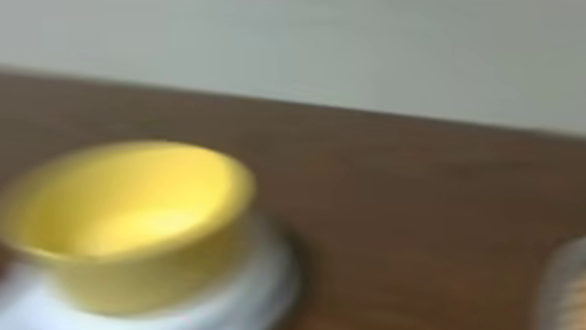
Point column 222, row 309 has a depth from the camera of 0.339 metres.
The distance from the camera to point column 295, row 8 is 0.639 metres.
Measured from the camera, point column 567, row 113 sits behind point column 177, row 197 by 0.163 metres.
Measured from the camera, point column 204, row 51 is 0.708 metres away.
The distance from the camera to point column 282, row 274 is 0.382 metres.
